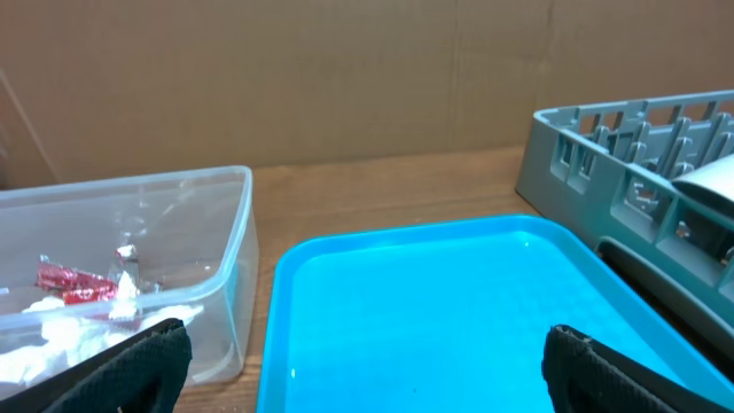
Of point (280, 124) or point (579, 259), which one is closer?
point (579, 259)

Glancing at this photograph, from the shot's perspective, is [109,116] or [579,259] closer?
[579,259]

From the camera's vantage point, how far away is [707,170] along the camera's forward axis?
27.3 centimetres

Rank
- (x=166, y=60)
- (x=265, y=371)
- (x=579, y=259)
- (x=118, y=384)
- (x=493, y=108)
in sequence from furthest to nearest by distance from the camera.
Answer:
1. (x=493, y=108)
2. (x=166, y=60)
3. (x=579, y=259)
4. (x=265, y=371)
5. (x=118, y=384)

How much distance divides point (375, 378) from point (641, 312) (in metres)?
0.217

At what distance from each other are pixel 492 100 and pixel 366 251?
0.359m

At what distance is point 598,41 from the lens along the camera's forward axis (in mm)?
568

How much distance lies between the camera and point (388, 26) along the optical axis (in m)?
0.532

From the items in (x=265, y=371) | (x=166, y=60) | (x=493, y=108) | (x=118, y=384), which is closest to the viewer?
(x=118, y=384)

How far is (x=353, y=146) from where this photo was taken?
0.617m

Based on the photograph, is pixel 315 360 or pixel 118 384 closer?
pixel 118 384

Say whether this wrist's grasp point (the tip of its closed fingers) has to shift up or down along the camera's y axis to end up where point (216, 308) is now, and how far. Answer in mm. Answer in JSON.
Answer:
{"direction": "down", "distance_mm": 28}

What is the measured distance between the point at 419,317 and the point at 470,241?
0.124 meters

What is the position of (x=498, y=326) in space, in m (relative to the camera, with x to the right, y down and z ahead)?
(0.105, 0.096, 0.301)

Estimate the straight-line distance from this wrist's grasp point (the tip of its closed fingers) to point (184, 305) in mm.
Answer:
165

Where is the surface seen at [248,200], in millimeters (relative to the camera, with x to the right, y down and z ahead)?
(-99, -6, 308)

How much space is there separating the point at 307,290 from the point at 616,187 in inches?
11.71

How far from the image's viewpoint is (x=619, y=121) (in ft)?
1.578

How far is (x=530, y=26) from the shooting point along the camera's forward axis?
0.548 metres

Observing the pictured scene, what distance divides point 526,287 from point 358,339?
161 millimetres

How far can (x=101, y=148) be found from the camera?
23.03 inches

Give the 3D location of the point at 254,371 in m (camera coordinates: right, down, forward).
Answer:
(-0.087, 0.124, 0.281)

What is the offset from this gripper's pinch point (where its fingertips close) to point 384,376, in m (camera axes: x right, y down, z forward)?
(0.013, 0.088, 0.172)

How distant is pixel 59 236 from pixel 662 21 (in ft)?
2.765

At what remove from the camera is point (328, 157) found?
2.050 feet

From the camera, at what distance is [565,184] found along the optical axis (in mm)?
402

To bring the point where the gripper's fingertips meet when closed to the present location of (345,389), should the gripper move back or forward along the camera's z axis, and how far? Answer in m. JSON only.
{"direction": "forward", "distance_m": 0.165}
